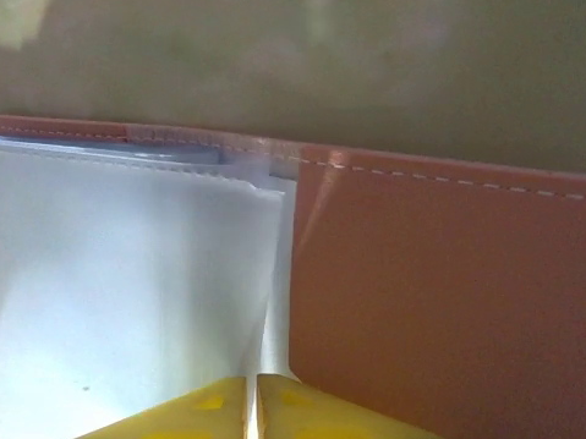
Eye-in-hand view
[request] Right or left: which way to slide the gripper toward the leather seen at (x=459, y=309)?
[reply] right
